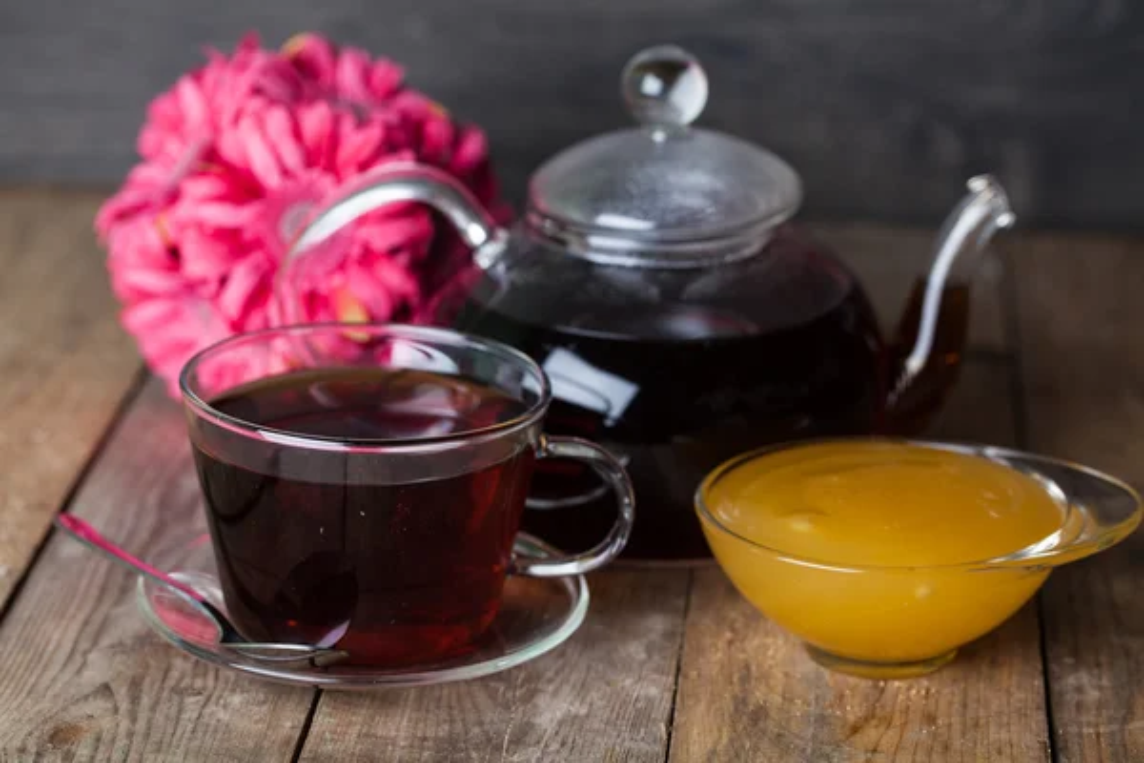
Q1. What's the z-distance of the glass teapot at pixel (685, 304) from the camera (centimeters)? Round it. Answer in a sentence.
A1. Seen from the camera, the glass teapot at pixel (685, 304) lies at a depth of 76 centimeters.

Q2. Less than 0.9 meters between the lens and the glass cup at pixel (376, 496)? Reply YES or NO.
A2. YES.

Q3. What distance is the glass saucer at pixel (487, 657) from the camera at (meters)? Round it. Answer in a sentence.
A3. The glass saucer at pixel (487, 657) has a depth from the camera of 0.69 meters.

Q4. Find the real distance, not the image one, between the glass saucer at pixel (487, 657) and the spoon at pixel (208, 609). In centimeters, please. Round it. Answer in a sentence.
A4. The glass saucer at pixel (487, 657) and the spoon at pixel (208, 609) are 8 centimeters apart.

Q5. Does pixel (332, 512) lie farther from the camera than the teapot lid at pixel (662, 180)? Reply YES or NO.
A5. NO.

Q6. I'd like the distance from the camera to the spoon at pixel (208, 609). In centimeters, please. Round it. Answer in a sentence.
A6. The spoon at pixel (208, 609) lies at roughly 70 centimeters from the camera.

